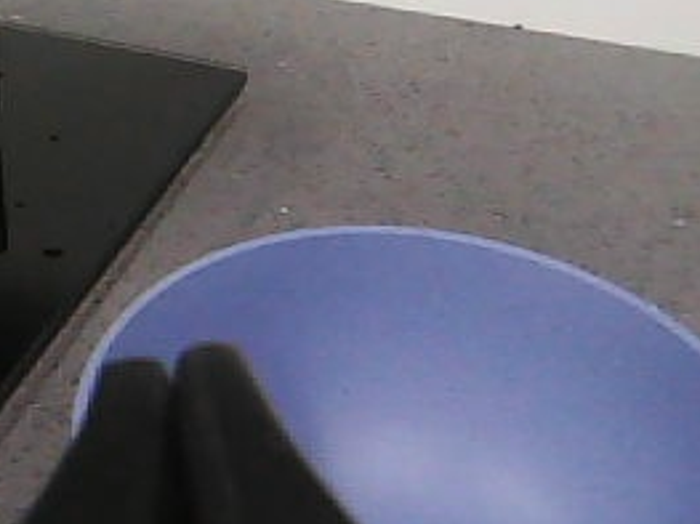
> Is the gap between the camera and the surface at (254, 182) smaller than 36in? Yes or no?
yes
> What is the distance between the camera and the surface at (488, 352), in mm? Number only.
349
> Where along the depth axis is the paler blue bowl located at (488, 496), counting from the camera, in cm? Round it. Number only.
35
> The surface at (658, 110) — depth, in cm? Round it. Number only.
57
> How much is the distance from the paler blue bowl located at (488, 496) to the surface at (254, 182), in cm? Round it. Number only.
19
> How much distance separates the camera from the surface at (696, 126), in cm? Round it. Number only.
56
